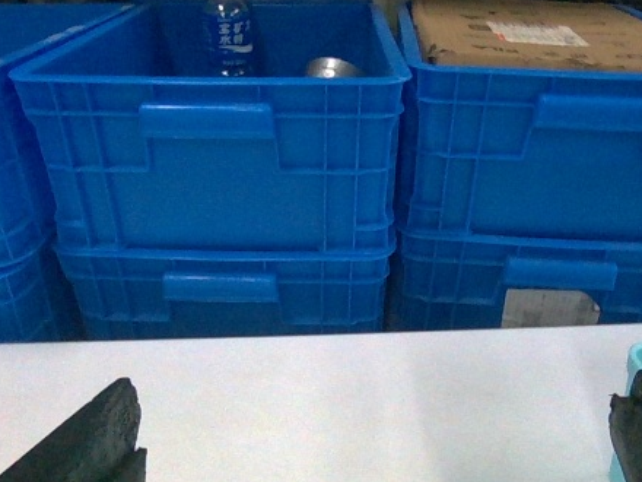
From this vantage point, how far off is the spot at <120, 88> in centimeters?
46
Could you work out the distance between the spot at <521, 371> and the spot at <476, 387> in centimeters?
4
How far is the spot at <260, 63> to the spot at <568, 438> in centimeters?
63
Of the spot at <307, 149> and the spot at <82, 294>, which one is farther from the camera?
spot at <82, 294>
